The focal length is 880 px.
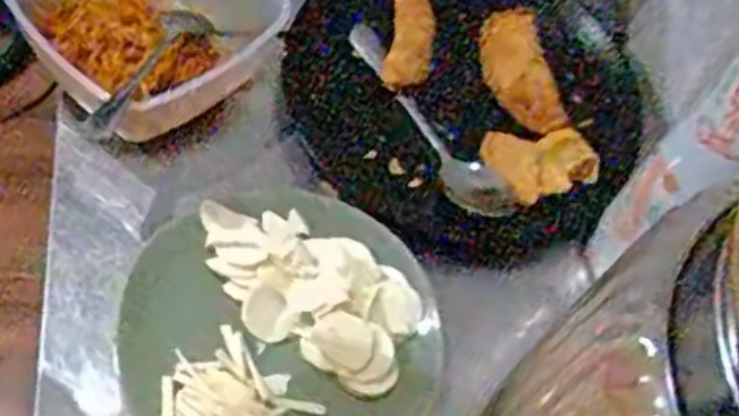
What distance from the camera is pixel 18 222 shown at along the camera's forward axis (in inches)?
22.81

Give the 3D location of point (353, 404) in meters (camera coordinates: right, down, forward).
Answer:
(-0.010, 0.123, 0.544)

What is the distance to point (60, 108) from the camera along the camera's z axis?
60.9 cm

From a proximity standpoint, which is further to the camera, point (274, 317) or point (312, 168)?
point (312, 168)

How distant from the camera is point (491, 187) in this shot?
65.2 cm

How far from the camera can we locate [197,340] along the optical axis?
21.80 inches

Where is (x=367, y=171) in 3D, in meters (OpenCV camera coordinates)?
(-0.002, -0.026, 0.655)

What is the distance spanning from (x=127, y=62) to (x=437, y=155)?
23.7cm

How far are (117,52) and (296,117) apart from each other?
0.458 feet

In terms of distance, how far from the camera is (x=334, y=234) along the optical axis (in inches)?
23.68

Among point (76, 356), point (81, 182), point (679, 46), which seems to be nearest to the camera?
point (76, 356)

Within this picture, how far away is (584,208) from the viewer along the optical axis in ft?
2.075

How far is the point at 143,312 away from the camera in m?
0.565

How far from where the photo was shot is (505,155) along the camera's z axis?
2.185ft

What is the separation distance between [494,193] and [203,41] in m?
0.242

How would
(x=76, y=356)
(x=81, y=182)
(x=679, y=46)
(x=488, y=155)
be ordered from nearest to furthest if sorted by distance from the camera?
1. (x=76, y=356)
2. (x=81, y=182)
3. (x=488, y=155)
4. (x=679, y=46)

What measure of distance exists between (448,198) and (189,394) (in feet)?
0.790

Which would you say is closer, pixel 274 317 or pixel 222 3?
pixel 274 317

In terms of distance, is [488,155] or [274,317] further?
[488,155]

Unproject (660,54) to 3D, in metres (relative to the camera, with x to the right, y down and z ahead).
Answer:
(0.233, -0.123, 0.753)

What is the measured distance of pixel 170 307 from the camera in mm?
566

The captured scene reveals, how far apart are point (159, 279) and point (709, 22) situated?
46.2 centimetres

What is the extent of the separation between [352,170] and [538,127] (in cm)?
14.6
